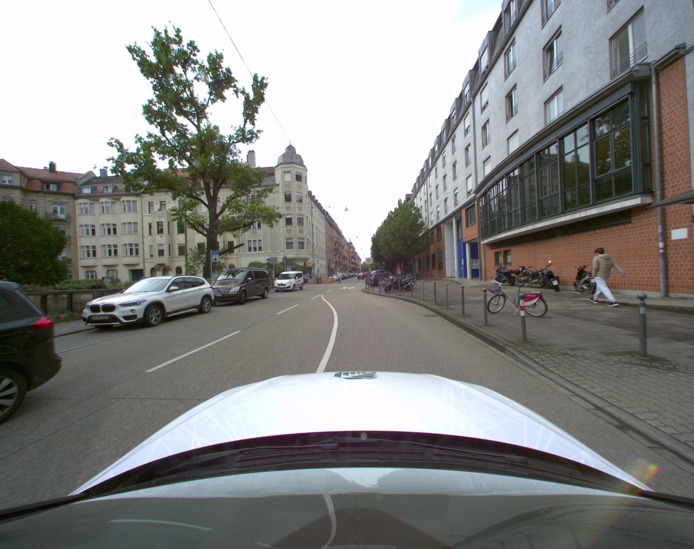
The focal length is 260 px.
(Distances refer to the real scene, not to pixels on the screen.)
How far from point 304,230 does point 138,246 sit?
91.0 ft

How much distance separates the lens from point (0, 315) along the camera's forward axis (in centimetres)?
292

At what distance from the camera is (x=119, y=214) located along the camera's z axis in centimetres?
4275

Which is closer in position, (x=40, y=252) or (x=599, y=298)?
(x=599, y=298)

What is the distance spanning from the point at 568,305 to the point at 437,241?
27.9m

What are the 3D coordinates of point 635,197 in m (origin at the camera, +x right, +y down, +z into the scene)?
(9.46, -2.47, 8.66)

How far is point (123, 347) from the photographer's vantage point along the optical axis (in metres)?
5.92

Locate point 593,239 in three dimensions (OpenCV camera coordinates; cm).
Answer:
(1008, -138, 1085)

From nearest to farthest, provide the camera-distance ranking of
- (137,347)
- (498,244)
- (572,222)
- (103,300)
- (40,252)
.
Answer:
1. (137,347)
2. (103,300)
3. (572,222)
4. (40,252)
5. (498,244)

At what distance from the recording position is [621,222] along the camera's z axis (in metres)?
9.69

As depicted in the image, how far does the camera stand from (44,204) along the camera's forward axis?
138 feet

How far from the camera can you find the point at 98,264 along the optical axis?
43.4 m

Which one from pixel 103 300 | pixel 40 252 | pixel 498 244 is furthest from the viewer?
pixel 498 244

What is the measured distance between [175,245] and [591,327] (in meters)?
50.4

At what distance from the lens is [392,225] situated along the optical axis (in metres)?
34.0

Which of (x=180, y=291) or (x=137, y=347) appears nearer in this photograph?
(x=137, y=347)

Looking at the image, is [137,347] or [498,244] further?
[498,244]

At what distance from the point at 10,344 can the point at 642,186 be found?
15.0m

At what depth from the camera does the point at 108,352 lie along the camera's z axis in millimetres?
5600

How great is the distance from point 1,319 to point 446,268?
33.5m

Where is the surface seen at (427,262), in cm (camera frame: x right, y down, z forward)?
(1247, -172, 4285)

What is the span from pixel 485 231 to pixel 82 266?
195 feet

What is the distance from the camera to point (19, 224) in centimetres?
1273
